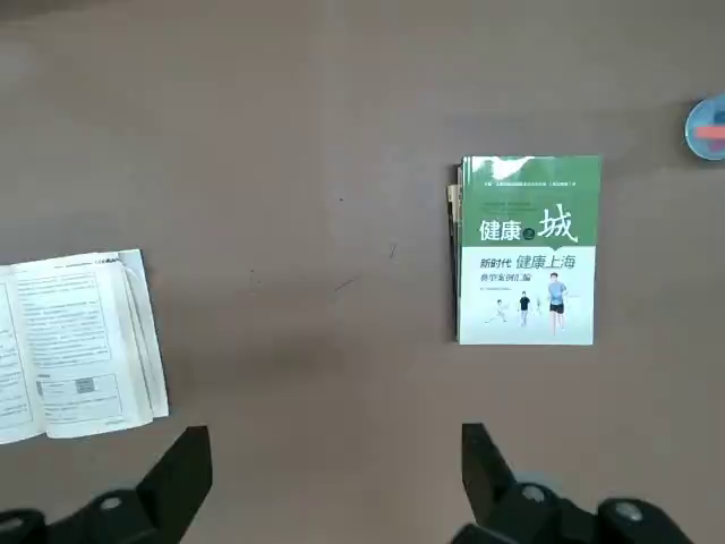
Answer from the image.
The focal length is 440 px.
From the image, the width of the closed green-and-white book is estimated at 7 in.
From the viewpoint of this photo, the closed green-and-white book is 22 in away.
